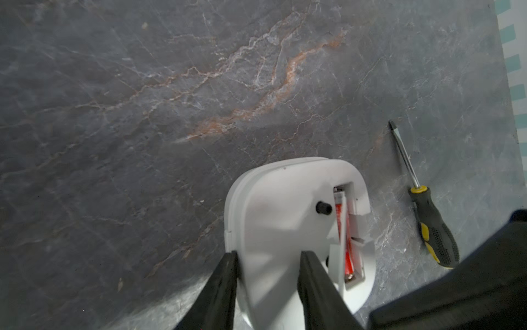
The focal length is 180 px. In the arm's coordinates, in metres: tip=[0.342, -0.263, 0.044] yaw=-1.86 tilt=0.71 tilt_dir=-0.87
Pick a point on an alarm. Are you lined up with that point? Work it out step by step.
Alarm: at (280, 211)
Where the gripper would land, going straight down: (266, 264)
Gap right in the image ~ 0.006 m
Gap up in the image ~ 0.026 m
Image right, in the arm's axes = (cos(yaw), sin(yaw)) = (cos(-1.86), sin(-1.86)) = (-0.285, -0.958)
Image up, in the arm's axes = (-sin(yaw), cos(yaw)) = (0.958, -0.285)
Move = gap right * image right + gap up * image up = 0.006 * (-0.285, -0.958) + 0.026 * (0.958, -0.285) = (0.023, -0.013) m
Target = tip + move = (0.342, -0.263) + (0.023, -0.013) = (0.365, -0.276) m
Length of the move = sqrt(0.023**2 + (-0.013)**2) = 0.026 m
Lined up (within 0.02 m)? 0.026 >= 0.02, so no
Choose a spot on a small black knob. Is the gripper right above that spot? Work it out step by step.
Small black knob: at (324, 208)
Where the gripper would land, going straight down: (266, 264)
Gap right in the image ~ 0.032 m
Gap up in the image ~ 0.026 m
Image right, in the arm's axes = (cos(yaw), sin(yaw)) = (cos(-1.86), sin(-1.86)) = (-0.285, -0.958)
Image up, in the arm's axes = (-sin(yaw), cos(yaw)) = (0.958, -0.285)
Move = gap right * image right + gap up * image up = 0.032 * (-0.285, -0.958) + 0.026 * (0.958, -0.285) = (0.016, -0.038) m
Target = tip + move = (0.342, -0.263) + (0.016, -0.038) = (0.358, -0.301) m
Length of the move = sqrt(0.016**2 + (-0.038)**2) = 0.041 m
Lined up (within 0.02 m)? 0.041 >= 0.02, so no
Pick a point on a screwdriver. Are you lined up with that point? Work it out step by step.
Screwdriver: at (434, 231)
Where the gripper would land, going straight down: (266, 264)
Gap right in the image ~ 0.199 m
Gap up in the image ~ -0.009 m, ignoring height (the point only appears above the landing spot because of the viewpoint)
Image right, in the arm's axes = (cos(yaw), sin(yaw)) = (cos(-1.86), sin(-1.86)) = (-0.285, -0.958)
Image up, in the arm's axes = (-sin(yaw), cos(yaw)) = (0.958, -0.285)
Move = gap right * image right + gap up * image up = 0.199 * (-0.285, -0.958) + (-0.009) * (0.958, -0.285) = (-0.065, -0.188) m
Target = tip + move = (0.342, -0.263) + (-0.065, -0.188) = (0.277, -0.451) m
Length of the move = sqrt((-0.065)**2 + (-0.188)**2) = 0.199 m
Lined up (within 0.02 m)? 0.199 >= 0.02, so no
